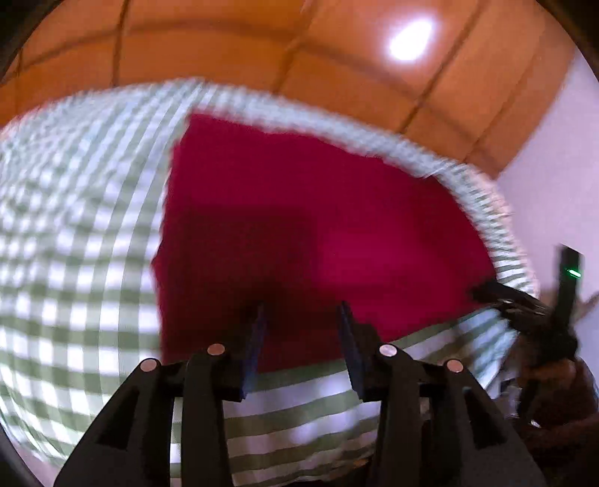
| viewer distance to the red cloth at (299, 224) | 176 millimeters |
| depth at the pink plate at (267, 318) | Not in frame |
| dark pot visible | No |
